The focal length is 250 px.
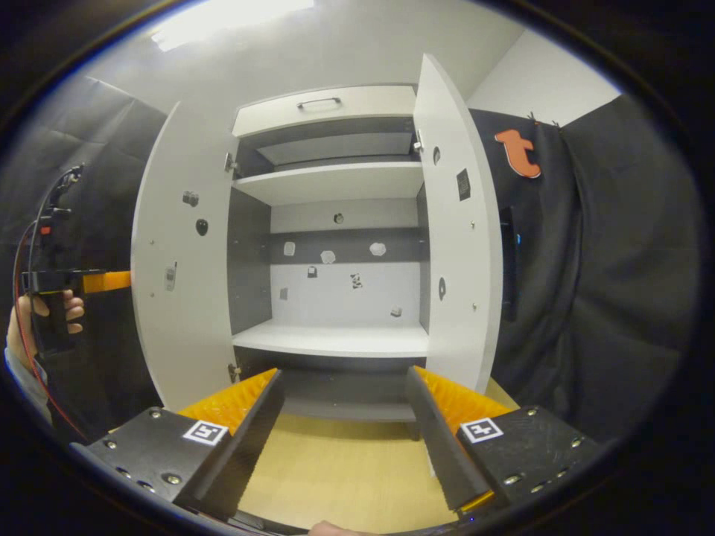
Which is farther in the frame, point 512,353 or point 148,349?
point 512,353

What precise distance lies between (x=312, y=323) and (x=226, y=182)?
1.879ft

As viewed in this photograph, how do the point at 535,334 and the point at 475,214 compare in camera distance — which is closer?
the point at 475,214

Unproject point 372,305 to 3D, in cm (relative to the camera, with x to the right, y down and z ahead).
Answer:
(4.9, 14.1, 78.2)

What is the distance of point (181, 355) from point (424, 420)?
42.3 centimetres

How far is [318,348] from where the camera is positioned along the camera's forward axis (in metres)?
0.472

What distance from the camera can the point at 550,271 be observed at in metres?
0.714

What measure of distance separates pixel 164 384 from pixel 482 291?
0.491 metres

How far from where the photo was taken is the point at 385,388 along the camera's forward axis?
57.8 centimetres

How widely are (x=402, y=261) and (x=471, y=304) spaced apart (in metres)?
0.519

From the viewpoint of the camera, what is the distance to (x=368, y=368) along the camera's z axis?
709 mm

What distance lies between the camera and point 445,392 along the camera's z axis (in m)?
0.110

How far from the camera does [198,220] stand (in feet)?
1.279

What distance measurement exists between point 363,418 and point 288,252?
2.040ft

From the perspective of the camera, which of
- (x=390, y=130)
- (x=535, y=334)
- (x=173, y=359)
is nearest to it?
(x=173, y=359)

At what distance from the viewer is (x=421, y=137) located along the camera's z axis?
0.444 m

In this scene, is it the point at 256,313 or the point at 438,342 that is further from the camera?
the point at 256,313

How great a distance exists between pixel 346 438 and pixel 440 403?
0.616 meters

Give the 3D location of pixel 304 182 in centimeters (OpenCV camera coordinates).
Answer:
(-13.2, -24.8, 55.9)

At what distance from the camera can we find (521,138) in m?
0.705

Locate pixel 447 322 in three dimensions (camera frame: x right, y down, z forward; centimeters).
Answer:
(14.4, 9.7, 35.0)

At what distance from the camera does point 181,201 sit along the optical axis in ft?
1.085

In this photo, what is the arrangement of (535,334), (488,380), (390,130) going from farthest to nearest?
(535,334) > (390,130) > (488,380)
